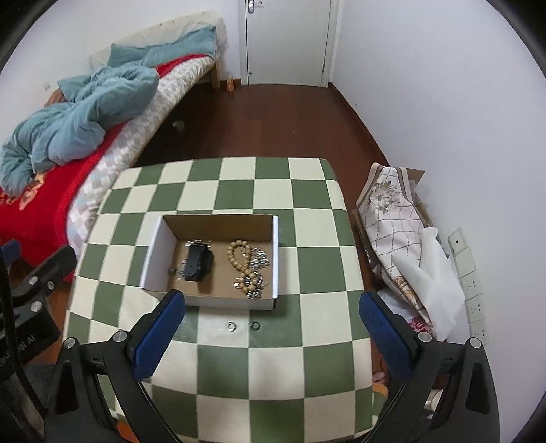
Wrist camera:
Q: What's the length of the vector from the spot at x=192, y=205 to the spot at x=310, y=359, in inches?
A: 13.6 in.
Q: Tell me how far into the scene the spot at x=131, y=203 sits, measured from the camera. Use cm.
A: 40.2 cm.
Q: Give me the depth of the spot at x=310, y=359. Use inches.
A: 10.1 in.
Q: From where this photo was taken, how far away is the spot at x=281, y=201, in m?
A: 0.406 m.
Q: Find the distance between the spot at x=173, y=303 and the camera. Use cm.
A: 9.1 cm.
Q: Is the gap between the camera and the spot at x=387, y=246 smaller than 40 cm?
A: No.
